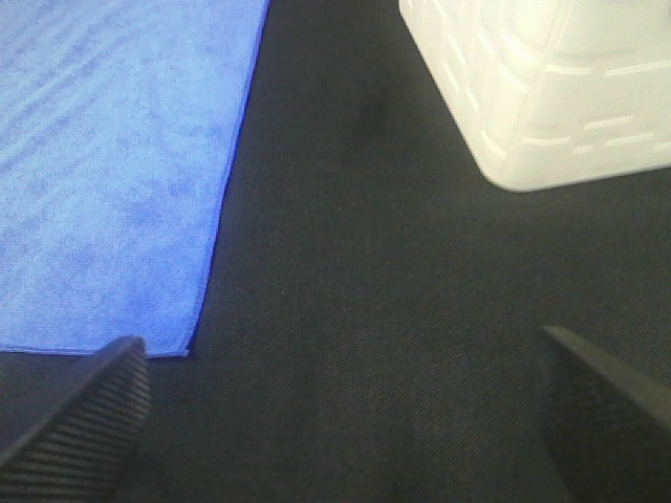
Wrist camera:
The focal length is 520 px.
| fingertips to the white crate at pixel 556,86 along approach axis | 231 millimetres |
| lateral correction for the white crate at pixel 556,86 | right |
